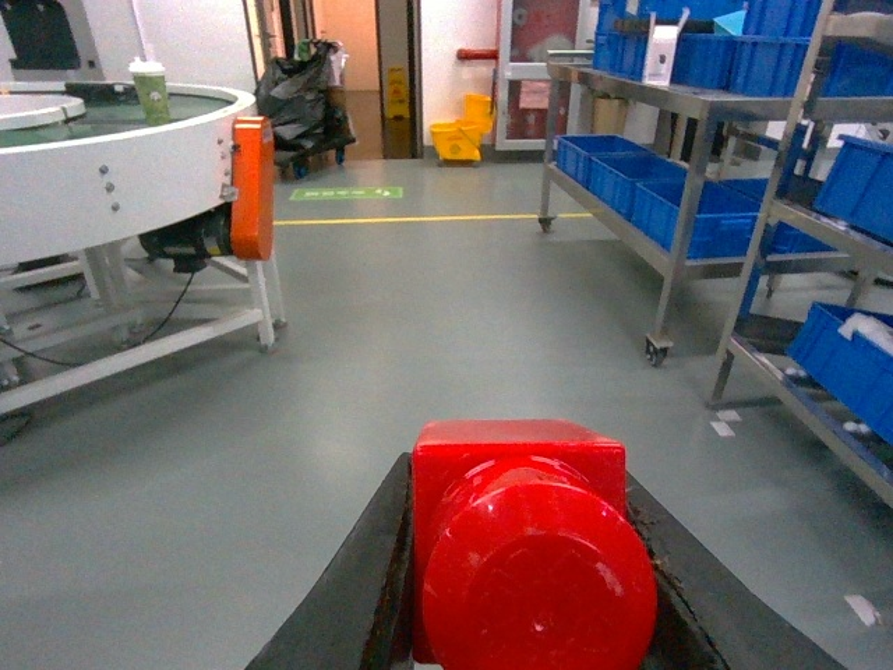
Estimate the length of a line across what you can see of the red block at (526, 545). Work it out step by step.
True span ~ 3.1 cm
Edges: (413, 545), (642, 545)
Apparent span = 642 - 413 = 229 px
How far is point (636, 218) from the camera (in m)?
2.17
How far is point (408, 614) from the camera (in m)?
0.08
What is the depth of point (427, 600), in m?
0.07
